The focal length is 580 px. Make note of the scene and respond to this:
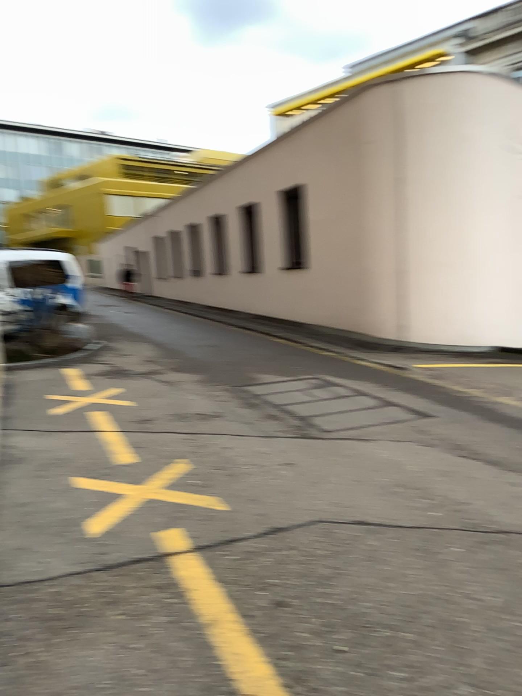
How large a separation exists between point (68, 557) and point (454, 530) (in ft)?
6.79

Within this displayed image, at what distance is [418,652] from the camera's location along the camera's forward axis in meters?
2.19

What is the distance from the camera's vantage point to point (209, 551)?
9.86 feet

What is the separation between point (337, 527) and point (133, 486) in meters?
1.44

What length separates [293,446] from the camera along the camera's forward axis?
15.3ft

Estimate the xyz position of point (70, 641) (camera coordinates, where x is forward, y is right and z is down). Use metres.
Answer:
(2.28, -0.75, 1.20)

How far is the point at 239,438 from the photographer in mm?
4910

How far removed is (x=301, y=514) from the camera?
135 inches

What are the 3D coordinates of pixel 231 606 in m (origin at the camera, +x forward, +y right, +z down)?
(2.52, -0.13, 1.16)

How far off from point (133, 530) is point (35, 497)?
872 mm

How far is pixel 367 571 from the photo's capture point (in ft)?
9.12

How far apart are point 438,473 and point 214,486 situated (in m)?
1.55

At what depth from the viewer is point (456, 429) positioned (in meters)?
4.94

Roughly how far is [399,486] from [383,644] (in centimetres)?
162

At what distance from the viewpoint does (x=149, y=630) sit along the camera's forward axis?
7.70ft

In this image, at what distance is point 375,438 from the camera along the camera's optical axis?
481 cm

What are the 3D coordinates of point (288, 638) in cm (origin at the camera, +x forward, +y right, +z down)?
(229, 11, 119)
